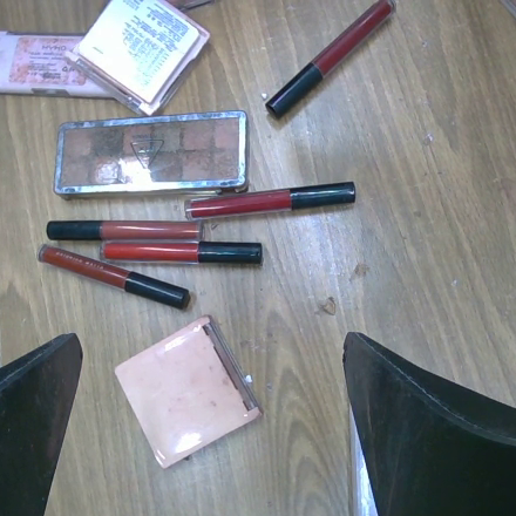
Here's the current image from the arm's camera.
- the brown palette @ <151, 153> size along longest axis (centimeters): 13
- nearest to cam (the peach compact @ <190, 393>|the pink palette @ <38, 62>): peach compact
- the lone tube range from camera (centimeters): 29
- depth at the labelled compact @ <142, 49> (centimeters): 30
